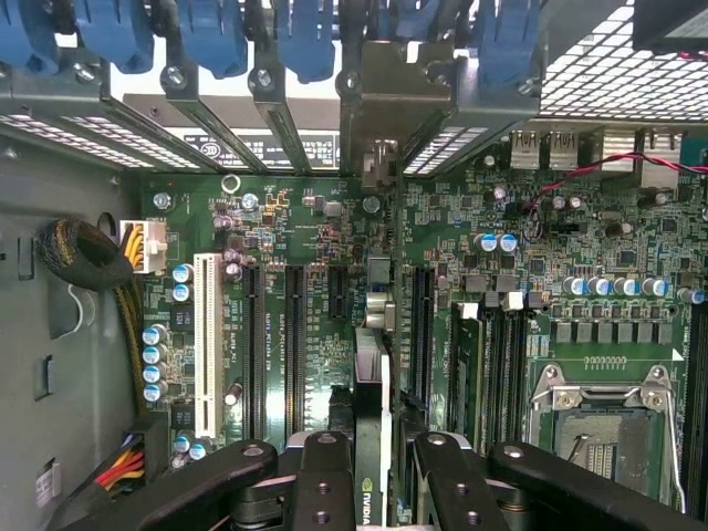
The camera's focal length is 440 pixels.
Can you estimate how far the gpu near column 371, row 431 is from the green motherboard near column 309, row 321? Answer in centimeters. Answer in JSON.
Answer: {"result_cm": 8.8}
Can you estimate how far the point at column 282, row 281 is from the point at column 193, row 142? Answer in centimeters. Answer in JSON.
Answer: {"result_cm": 8.3}
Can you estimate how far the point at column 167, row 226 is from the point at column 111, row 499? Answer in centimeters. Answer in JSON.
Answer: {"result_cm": 11.8}
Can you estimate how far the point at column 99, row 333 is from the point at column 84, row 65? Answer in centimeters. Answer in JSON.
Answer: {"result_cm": 12.6}
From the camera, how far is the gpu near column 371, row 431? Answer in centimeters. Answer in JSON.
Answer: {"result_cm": 13.4}
